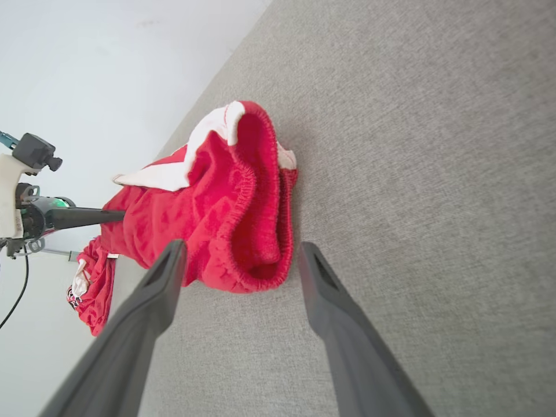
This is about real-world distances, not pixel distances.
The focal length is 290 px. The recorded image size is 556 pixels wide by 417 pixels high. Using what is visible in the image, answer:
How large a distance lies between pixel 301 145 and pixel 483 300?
5.55 inches

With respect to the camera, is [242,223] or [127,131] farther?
[127,131]

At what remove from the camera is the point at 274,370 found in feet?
0.62

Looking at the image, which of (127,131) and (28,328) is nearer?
(127,131)

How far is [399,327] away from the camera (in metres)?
0.14

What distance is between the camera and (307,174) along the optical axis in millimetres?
199

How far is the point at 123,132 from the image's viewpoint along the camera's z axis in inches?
28.08

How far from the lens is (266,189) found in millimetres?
184

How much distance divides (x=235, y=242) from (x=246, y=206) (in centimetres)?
2.4

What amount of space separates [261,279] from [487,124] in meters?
0.13

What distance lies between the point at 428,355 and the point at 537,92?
0.371 ft

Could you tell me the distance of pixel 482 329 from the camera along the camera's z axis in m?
0.11

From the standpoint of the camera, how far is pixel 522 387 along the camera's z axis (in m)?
0.10

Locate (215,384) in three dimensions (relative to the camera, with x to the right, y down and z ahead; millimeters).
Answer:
(-54, 153, 230)

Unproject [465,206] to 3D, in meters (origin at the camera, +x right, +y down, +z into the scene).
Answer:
(0.078, -0.001, 0.127)

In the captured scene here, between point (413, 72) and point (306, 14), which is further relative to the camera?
point (306, 14)

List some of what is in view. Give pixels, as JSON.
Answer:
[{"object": "garment", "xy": [198, 220]}]

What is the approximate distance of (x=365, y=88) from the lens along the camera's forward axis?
0.18 metres
